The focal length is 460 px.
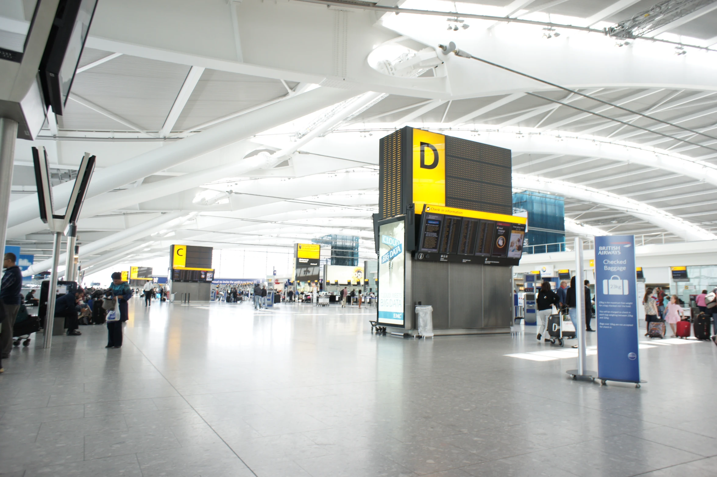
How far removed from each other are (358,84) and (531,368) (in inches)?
291

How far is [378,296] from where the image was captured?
13.5 m

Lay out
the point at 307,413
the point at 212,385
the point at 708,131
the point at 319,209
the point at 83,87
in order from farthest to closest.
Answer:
the point at 319,209 → the point at 708,131 → the point at 83,87 → the point at 212,385 → the point at 307,413

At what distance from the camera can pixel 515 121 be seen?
22.2 metres

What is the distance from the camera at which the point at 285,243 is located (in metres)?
76.8

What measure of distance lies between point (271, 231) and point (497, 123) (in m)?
43.5

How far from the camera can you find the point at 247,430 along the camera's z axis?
11.8ft

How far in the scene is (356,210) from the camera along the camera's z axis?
4606cm

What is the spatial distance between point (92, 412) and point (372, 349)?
5.85 meters

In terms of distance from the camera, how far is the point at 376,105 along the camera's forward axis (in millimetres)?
18625

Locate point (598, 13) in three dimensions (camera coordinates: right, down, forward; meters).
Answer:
(6.55, -6.12, 12.42)

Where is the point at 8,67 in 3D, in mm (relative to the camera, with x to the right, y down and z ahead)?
(-2650, -1294, 3449)

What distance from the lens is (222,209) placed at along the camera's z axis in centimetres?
2894

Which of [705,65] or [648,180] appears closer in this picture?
[705,65]

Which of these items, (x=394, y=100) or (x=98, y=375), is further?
(x=394, y=100)

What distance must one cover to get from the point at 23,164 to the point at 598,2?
19585 mm

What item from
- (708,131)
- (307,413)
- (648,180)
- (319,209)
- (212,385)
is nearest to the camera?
(307,413)

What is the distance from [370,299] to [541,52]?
28738 mm

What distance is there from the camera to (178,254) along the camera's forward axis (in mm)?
43688

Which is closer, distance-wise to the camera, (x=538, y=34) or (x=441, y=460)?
(x=441, y=460)

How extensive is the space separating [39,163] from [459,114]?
16554mm

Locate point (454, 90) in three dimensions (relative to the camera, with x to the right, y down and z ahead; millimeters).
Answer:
(2698, -4137, 12781)

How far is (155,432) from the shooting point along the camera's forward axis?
354cm
